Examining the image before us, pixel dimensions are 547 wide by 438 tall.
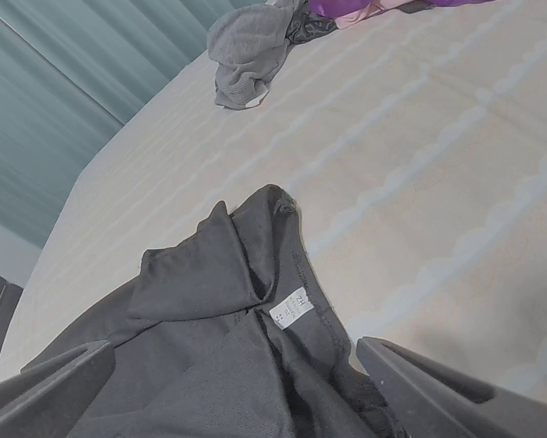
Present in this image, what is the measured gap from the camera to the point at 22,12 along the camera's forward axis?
0.809 metres

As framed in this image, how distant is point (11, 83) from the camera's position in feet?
3.389

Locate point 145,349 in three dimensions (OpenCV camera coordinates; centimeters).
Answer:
(-12.5, 13.3, 23.2)

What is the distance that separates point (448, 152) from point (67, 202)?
4.767 ft

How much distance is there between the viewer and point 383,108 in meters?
0.249

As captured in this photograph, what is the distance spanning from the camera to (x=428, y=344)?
133 millimetres

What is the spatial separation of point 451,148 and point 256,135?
23.8cm

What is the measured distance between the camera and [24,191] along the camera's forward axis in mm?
1529

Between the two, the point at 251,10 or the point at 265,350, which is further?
the point at 251,10

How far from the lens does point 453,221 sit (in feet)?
0.526

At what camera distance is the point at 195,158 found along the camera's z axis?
42.4 cm

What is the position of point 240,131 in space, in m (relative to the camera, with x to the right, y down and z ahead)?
(-0.047, -0.130, 0.384)

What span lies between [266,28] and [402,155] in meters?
0.381

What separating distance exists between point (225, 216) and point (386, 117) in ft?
0.603

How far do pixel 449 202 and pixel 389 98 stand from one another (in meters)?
0.137

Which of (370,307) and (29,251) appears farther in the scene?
(29,251)

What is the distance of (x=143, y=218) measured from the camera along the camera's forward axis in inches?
16.40

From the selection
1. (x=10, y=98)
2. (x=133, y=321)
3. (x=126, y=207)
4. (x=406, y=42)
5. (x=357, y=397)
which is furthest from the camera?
(x=10, y=98)

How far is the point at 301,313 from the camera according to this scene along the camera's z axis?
18.2cm

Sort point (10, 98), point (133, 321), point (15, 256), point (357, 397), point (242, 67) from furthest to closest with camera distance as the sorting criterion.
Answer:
point (15, 256)
point (10, 98)
point (242, 67)
point (133, 321)
point (357, 397)

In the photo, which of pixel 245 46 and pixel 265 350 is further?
pixel 245 46

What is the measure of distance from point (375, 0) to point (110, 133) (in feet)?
5.536

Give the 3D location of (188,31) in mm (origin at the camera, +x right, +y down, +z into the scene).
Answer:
(-437, -1043, 1234)
